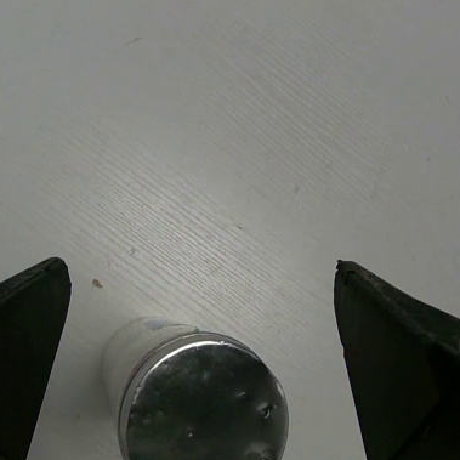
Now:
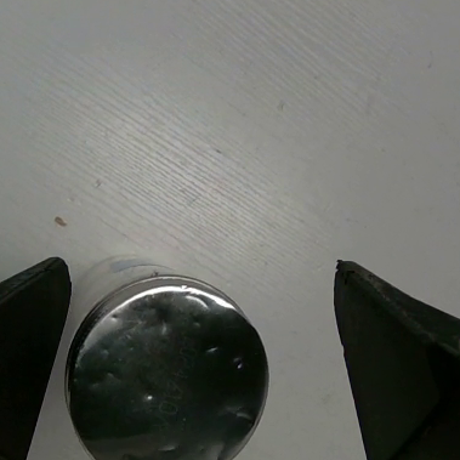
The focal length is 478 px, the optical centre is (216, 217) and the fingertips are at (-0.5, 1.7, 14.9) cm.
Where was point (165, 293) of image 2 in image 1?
[207, 346]
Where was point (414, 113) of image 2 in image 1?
[415, 200]
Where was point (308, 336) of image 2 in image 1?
[317, 402]
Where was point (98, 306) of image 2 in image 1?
[148, 355]
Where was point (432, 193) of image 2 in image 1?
[432, 274]
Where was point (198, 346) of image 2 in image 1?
[231, 393]
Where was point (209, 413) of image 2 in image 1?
[238, 452]
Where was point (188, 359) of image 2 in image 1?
[223, 404]
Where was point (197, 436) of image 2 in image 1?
out of view
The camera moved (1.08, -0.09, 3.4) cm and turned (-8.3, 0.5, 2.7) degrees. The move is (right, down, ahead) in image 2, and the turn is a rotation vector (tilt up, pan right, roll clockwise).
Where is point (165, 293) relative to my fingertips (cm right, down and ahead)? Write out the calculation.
Same point in image 1: (207, 346)
Lens distortion: small
Corrected for the turn = (207, 346) rotated by (8.3, -0.5, -2.7) degrees = (207, 274)
Disparity in x = 207 - 165 = 42 px
Pixels from centre = 207 - 216 = -9 px
Depth = (focal length * move right - pixels from centre * move ahead) / disparity = (478 * 1.08 - (-9) * 3.4) / 42 = (516.24 - (-30.6)) / 42 = 546.84 / 42 = 13.0 cm
Right of the camera = (x - centre x) * depth / focal length = (165 - 216) * 13.0 / 478 = -1.4 cm
Down from the camera = (y - centre y) * depth / focal length = (293 - 217) * 13.0 / 478 = 2.1 cm
From the fingertips = (right, down, depth) - fingertips = (-1.4, 2.1, 13.0) - (-0.5, 1.7, 14.9) = (-0.9, 0.4, -1.9) cm
Between the fingers? maybe
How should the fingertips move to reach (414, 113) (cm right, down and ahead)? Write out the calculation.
Same point in image 1: (415, 200)
Lens distortion: small
Corrected for the turn = (415, 200) rotated by (8.3, -0.5, -2.7) degrees = (411, 121)
Disparity in y = 121 - 113 = 8 px, too small to triangulate
Depth: about 33.1 cm
Right of the camera = (x - centre x) * depth / focal length = (414 - 216) * 33.1 / 478 = 13.7 cm
Down from the camera = (y - centre y) * depth / focal length = (113 - 217) * 33.1 / 478 = -7.2 cm
From the fingertips = (right, down, depth) - fingertips = (13.7, -7.2, 33.1) - (-0.5, 1.7, 14.9) = (14.2, -8.9, 18.2) cm
Between the fingers? no
